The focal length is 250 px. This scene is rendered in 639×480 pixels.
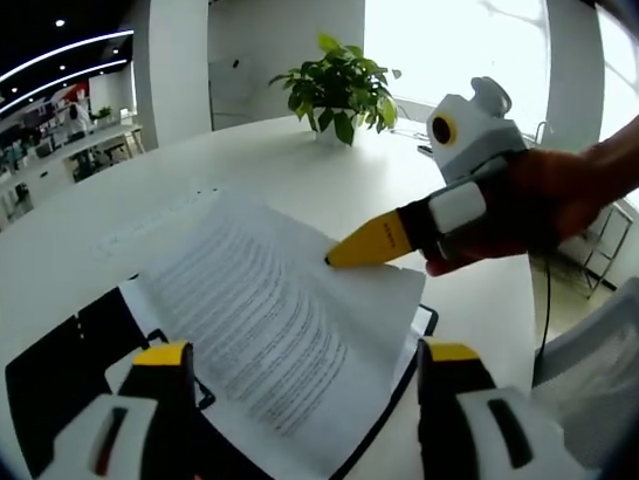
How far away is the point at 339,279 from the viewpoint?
14.9 centimetres

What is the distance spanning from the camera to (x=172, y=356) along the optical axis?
0.266 feet

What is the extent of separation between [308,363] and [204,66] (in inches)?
121.14

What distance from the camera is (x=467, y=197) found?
118 millimetres

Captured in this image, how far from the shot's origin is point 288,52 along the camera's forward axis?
7.167 feet

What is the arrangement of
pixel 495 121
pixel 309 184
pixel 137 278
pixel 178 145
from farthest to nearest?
pixel 178 145
pixel 309 184
pixel 137 278
pixel 495 121

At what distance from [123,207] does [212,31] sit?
148.70 inches

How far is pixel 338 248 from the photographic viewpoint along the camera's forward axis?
0.142 metres

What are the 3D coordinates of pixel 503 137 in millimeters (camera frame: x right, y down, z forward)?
(132, -70, 127)

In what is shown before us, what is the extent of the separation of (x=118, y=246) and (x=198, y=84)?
2752mm

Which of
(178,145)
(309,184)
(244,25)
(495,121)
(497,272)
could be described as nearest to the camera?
(495,121)

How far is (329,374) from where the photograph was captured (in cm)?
18.0

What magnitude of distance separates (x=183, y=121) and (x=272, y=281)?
2.793m

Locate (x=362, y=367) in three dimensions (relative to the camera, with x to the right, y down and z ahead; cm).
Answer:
(3.7, 10.6, 18.5)

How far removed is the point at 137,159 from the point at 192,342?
32.23 inches

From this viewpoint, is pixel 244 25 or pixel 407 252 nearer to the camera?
pixel 407 252

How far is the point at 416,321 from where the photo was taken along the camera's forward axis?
0.222 metres

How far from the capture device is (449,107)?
0.150 m

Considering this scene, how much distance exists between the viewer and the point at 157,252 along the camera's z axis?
300mm

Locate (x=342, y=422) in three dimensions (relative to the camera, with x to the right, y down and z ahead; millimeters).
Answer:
(19, 136, 147)

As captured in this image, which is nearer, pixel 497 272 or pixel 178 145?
pixel 497 272

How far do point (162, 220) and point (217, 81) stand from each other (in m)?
3.378

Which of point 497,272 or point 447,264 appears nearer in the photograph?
point 447,264
